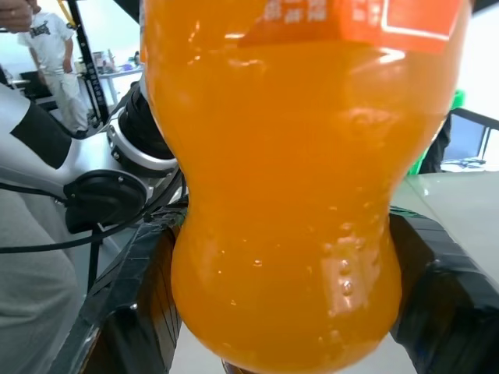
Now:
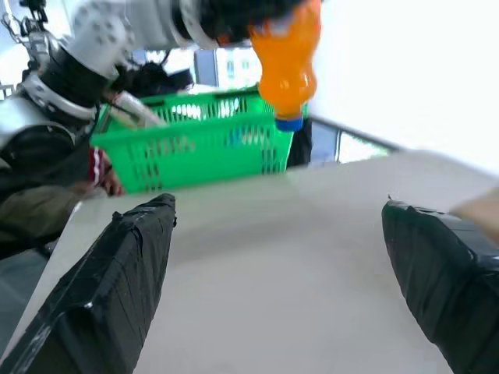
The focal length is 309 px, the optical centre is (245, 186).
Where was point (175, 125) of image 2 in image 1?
hidden
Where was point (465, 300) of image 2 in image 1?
on the gripper
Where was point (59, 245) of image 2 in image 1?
hidden
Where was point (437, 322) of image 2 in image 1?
on the gripper
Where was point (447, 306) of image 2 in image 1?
on the gripper
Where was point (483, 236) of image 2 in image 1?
on the gripper
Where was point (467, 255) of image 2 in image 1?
on the gripper
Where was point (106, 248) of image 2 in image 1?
on the gripper
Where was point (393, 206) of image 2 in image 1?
on the gripper
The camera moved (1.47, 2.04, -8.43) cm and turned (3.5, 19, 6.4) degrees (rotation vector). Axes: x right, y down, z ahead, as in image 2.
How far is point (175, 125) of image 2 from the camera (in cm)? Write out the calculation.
In image 1: hidden, so can't triangulate
Estimated depth ≈ 55.7 cm
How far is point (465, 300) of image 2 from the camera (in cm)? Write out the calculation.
In image 1: it moves with the camera, so can't triangulate
Estimated depth ≈ 6.3 cm
